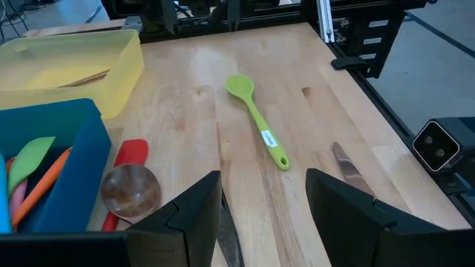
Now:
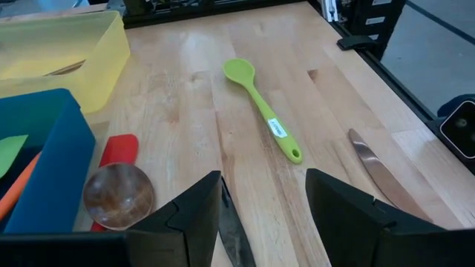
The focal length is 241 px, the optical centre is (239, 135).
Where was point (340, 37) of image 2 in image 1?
[334, 57]
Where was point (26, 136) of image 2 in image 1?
[53, 137]
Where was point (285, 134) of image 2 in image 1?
[275, 144]
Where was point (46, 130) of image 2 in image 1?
[70, 133]
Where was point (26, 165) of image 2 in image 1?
[53, 162]
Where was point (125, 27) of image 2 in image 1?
[141, 43]
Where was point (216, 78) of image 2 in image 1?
[219, 92]
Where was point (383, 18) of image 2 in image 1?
[380, 38]
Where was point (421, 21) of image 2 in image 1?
[429, 38]
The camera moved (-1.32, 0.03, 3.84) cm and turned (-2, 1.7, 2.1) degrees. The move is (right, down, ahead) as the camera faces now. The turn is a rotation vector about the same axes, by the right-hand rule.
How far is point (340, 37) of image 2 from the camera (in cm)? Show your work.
Same point in image 1: (334, 57)
Lens distortion: small
With the camera's turn undone = (334, 57) rotated by (2, -1.7, -2.1) degrees = (324, 45)
Parallax in x = 324 − 340 = -16 px
Pixels from centre = 324 − 239 = 85 px
Depth = (focal length × move right − pixels from centre × move ahead) / parallax = (241 × (-1.32) − 85 × 3.84) / (-16) = (-318.12 − 326.4) / (-16) = -644.52 / (-16) = 40.3 cm
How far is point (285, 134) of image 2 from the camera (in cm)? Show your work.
Same point in image 1: (275, 144)
Lens distortion: small
With the camera's turn undone = (275, 144) rotated by (2, -1.7, -2.1) degrees = (268, 134)
Parallax in x = 268 − 285 = -17 px
Pixels from centre = 268 − 239 = 29 px
Depth = (focal length × move right − pixels from centre × move ahead) / parallax = (241 × (-1.32) − 29 × 3.84) / (-17) = (-318.12 − 111.36) / (-17) = -429.48 / (-17) = 25.3 cm
